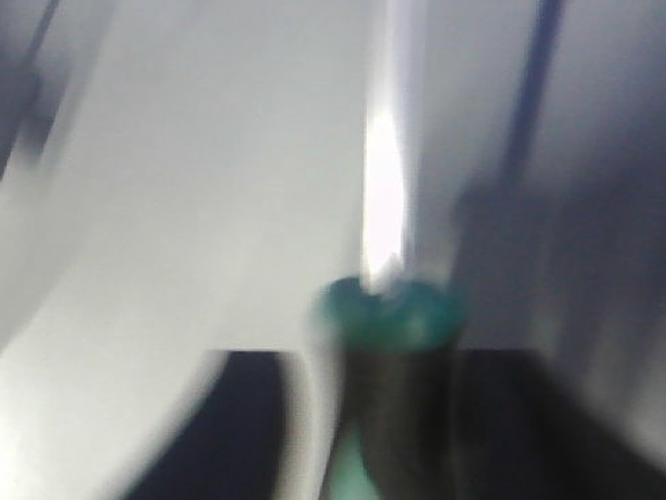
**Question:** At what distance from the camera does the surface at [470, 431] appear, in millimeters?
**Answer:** About 90 millimeters.

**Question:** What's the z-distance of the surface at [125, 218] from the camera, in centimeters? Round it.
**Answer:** About 22 centimeters.

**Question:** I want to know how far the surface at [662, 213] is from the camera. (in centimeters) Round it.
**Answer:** Maybe 15 centimeters.

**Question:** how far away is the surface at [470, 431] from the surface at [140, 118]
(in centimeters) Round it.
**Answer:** 17 centimeters

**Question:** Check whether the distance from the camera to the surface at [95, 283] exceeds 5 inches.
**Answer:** yes

